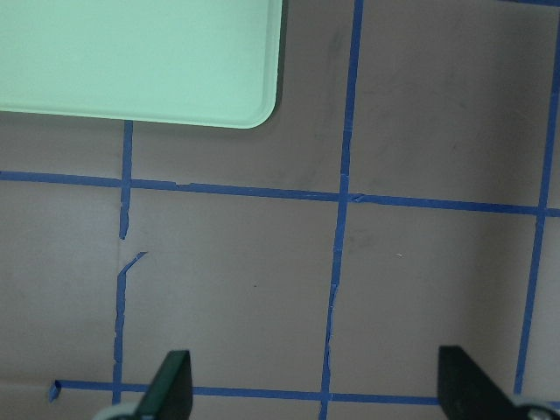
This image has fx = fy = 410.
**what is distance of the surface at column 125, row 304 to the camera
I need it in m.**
about 0.466 m

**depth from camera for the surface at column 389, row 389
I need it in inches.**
about 19.2 in

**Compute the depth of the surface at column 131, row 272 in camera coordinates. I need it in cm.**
about 46.3 cm

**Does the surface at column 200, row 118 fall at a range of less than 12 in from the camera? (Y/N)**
N

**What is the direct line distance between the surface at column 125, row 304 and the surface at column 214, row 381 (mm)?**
about 138 mm

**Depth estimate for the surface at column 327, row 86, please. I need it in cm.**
about 45.4 cm

